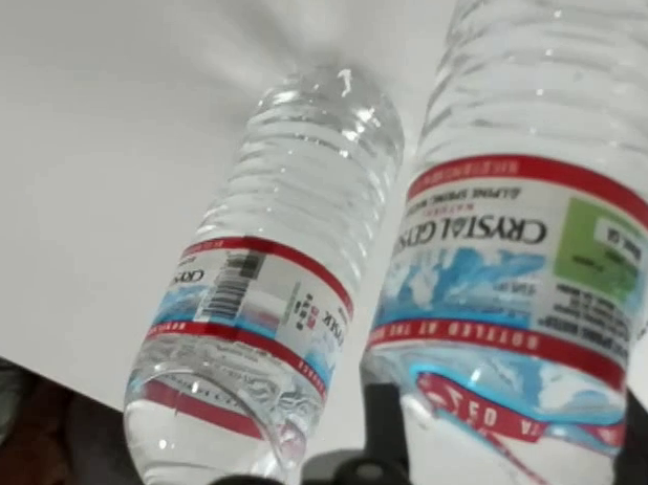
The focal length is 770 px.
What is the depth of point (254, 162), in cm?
28.1
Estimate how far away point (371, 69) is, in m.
0.318
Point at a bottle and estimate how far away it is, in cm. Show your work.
Location: (239, 351)
Edge pixels: (170, 282), (343, 340)
Span in the image = sqrt((343 - 170)**2 + (340 - 282)**2) = 182 px
True span ~ 6.0 cm
Depth = focal length * true span / span in the image = 770 * 6.0 / 182 = 25.4 cm
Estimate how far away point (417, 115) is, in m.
0.333
